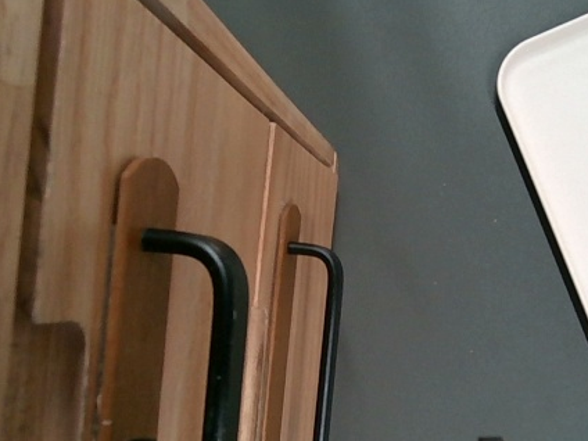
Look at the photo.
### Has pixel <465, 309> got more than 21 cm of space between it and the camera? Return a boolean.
True

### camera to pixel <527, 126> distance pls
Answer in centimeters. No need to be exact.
39 cm

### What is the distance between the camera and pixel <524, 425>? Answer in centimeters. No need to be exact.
37 cm

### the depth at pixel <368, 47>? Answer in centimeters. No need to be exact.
43 cm

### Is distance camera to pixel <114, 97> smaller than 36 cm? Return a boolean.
True

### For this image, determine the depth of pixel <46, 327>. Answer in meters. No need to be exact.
0.13 m

